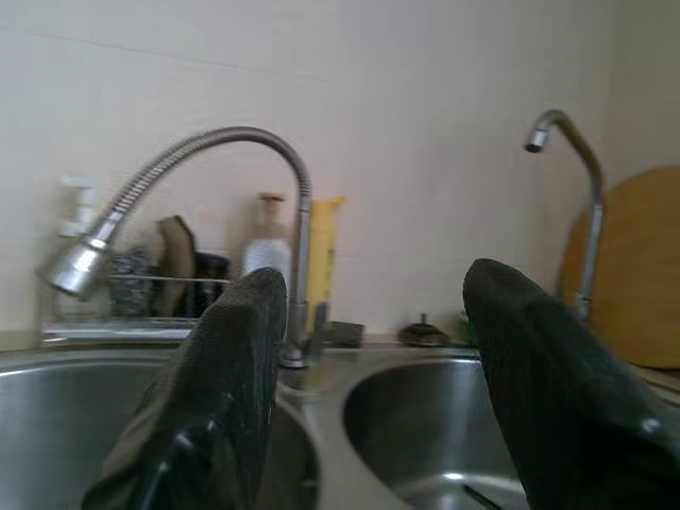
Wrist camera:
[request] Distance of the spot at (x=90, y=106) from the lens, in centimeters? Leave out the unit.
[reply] 50.2
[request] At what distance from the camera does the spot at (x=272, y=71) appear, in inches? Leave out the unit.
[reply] 22.1
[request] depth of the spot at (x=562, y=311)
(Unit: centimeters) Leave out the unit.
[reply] 7.1
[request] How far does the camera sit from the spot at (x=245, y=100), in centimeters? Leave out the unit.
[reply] 55.3
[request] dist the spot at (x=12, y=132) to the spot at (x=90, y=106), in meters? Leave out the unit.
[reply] 0.086
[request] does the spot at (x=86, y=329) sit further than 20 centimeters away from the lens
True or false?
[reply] true
